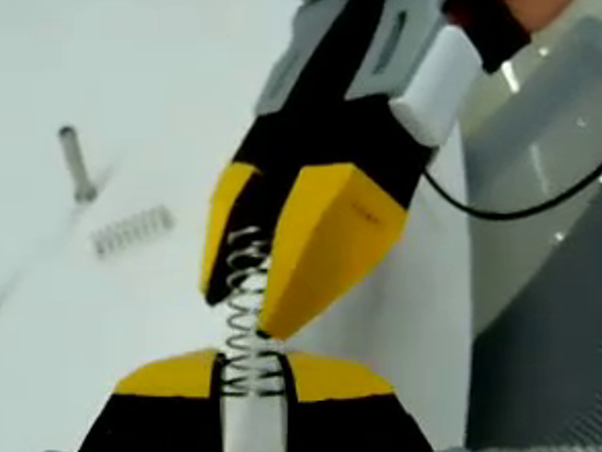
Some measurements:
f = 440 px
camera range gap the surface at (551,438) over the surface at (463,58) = 0.085 m
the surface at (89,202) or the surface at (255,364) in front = the surface at (255,364)
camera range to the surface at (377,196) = 0.115 m
